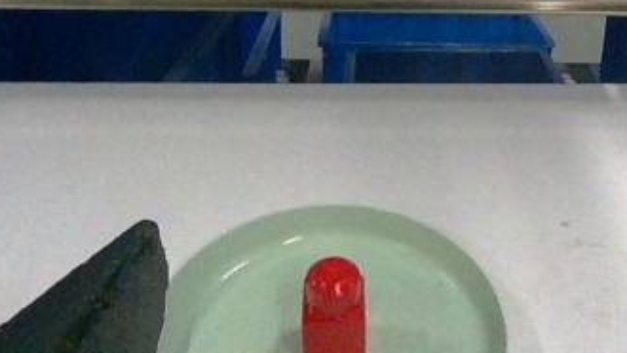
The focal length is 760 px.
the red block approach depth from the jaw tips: 177 mm
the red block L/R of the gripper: Left
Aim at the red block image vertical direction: Down
